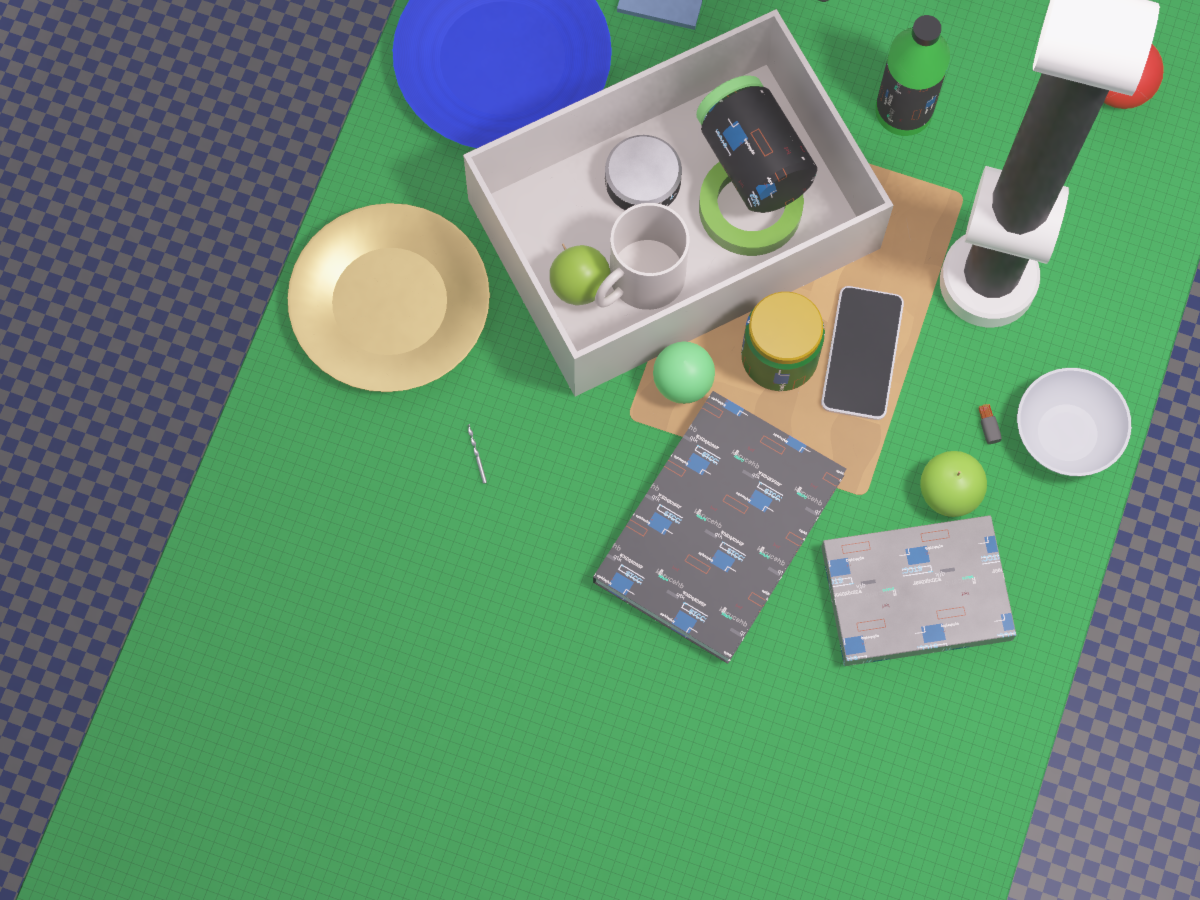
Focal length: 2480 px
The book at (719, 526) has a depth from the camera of 9 feet.
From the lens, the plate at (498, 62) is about 9 feet away.
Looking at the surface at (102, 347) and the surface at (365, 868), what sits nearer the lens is the surface at (365, 868).
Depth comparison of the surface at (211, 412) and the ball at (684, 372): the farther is the surface at (211, 412).
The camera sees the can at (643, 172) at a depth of 9 feet.
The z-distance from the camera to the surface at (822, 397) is 9 feet.
